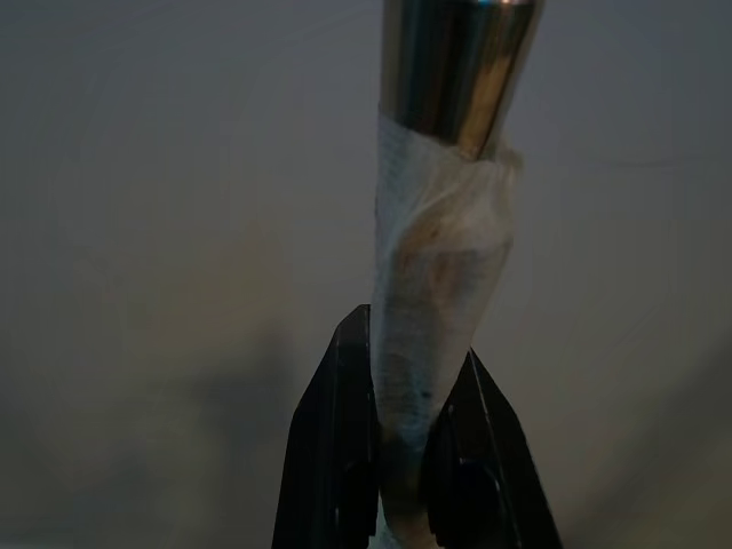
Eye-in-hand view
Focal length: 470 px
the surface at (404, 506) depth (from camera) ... 78 mm
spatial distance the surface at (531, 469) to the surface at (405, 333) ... 26 mm
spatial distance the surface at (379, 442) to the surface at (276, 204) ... 250 mm
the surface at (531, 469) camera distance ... 65 mm
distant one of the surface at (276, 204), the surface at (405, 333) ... the surface at (276, 204)
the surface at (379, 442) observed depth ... 70 mm
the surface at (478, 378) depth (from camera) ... 75 mm
